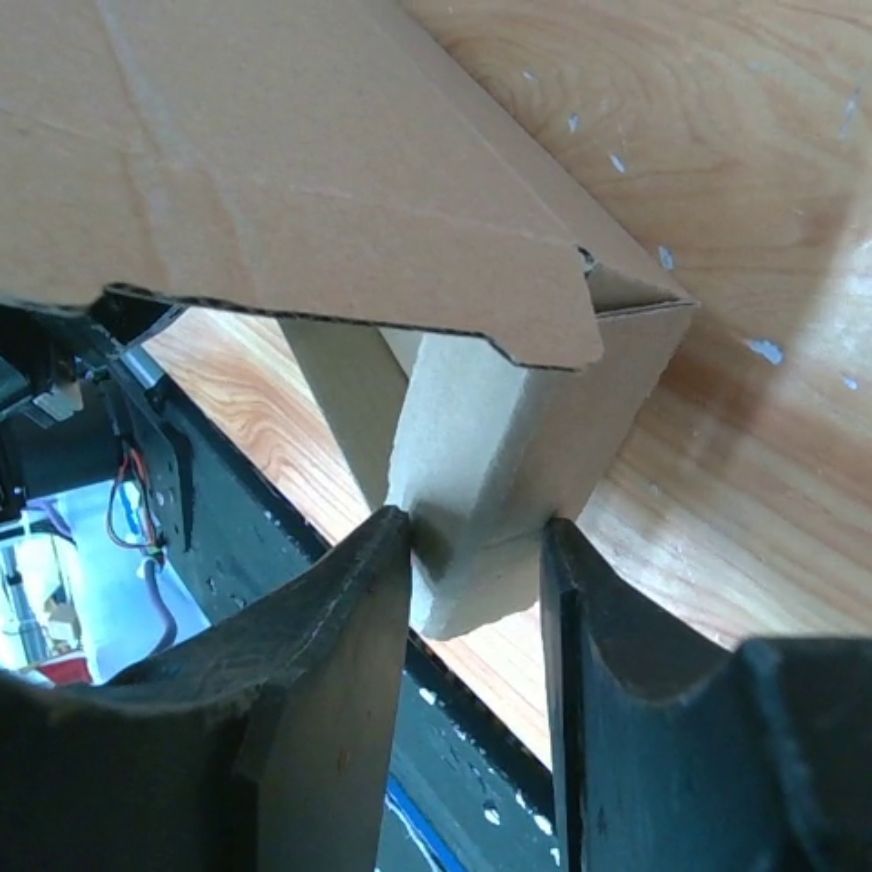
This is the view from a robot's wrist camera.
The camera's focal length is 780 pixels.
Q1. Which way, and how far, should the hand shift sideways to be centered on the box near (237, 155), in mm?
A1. 25 mm left

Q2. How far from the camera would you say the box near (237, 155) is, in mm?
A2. around 89 mm

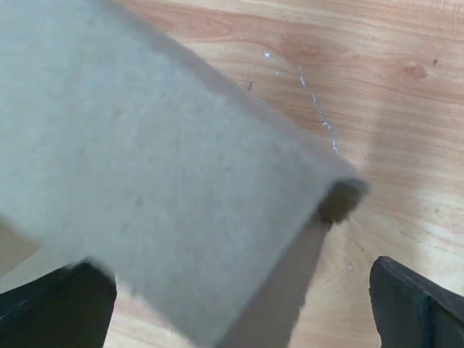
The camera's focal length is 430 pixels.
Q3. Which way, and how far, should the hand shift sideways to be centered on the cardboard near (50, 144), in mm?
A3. 19 mm left

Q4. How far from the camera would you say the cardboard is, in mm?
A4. around 51 mm

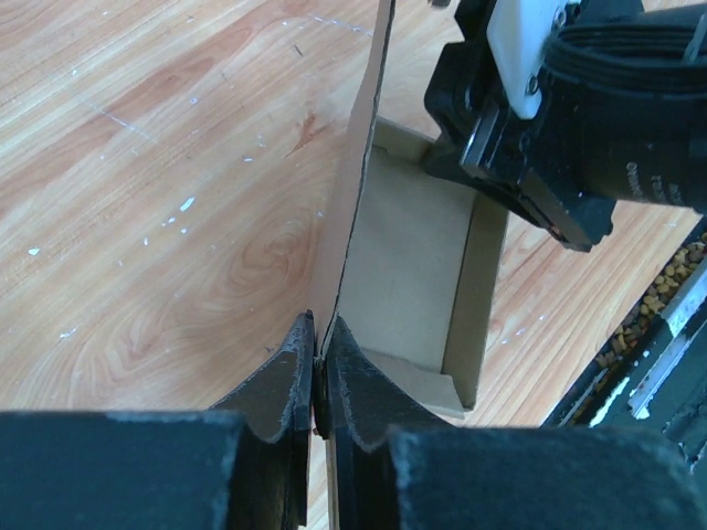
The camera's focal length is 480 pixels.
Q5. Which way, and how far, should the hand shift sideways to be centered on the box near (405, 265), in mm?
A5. 43 mm right

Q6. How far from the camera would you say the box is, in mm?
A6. around 252 mm

